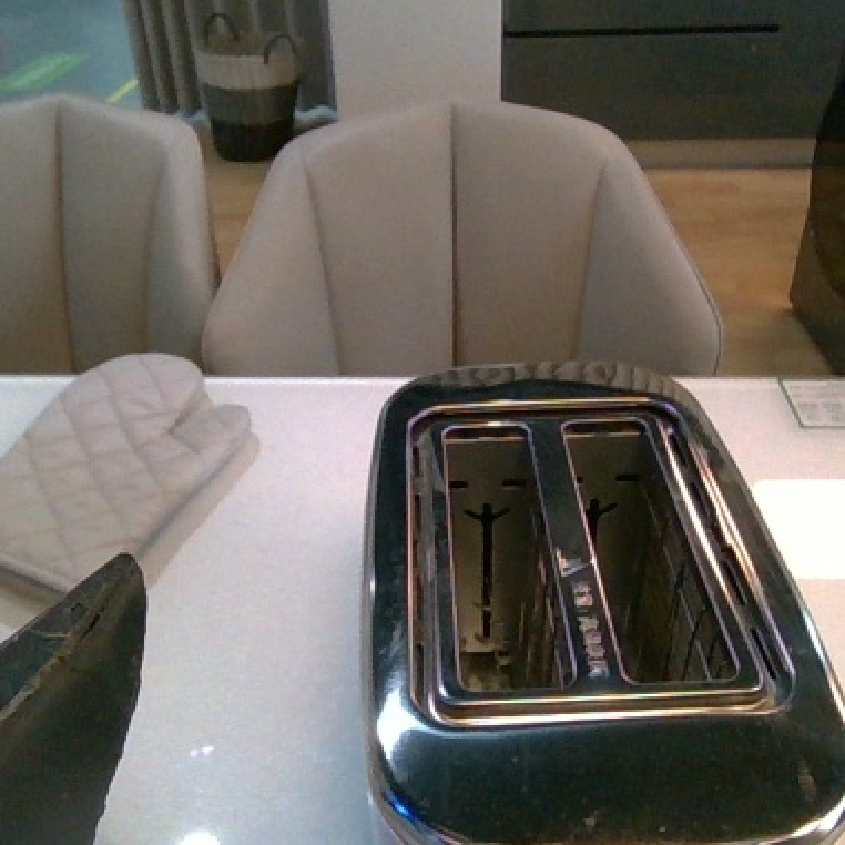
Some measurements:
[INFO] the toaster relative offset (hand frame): 2.0 inches to the right, then 5.9 inches down, then 6.0 inches forward.
